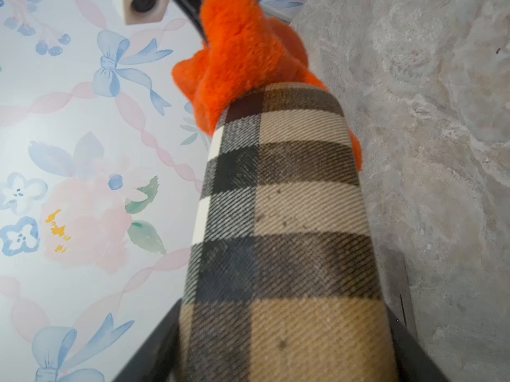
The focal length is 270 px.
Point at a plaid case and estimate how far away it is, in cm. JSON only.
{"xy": [285, 318], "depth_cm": 6.8}
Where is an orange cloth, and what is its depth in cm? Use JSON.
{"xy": [253, 53], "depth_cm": 10.8}
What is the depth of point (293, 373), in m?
0.063
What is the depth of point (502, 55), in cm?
25.3
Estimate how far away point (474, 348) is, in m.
0.233
